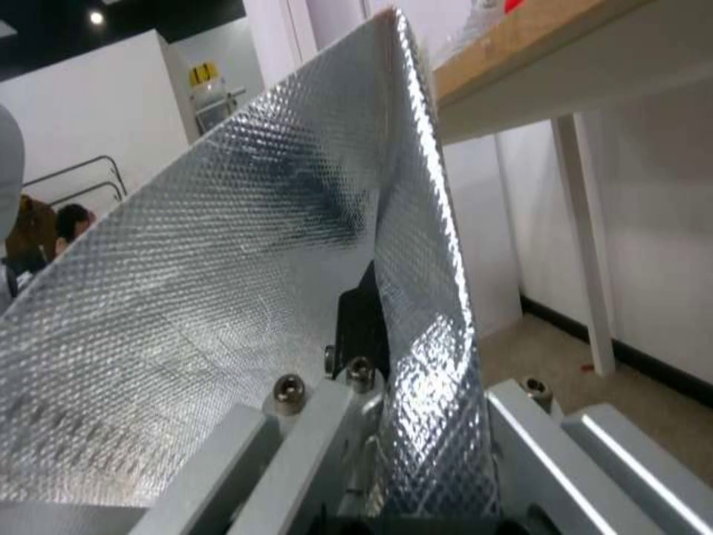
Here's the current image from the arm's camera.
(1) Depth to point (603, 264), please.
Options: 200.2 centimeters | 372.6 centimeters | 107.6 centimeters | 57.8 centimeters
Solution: 107.6 centimeters
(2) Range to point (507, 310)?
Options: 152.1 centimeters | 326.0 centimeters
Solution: 152.1 centimeters
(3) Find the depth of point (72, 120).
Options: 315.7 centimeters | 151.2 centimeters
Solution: 315.7 centimeters
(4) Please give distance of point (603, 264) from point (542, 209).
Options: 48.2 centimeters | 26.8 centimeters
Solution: 26.8 centimeters
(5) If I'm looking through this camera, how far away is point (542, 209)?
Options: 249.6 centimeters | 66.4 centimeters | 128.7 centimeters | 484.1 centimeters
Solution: 128.7 centimeters
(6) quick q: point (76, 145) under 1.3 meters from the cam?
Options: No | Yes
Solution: No
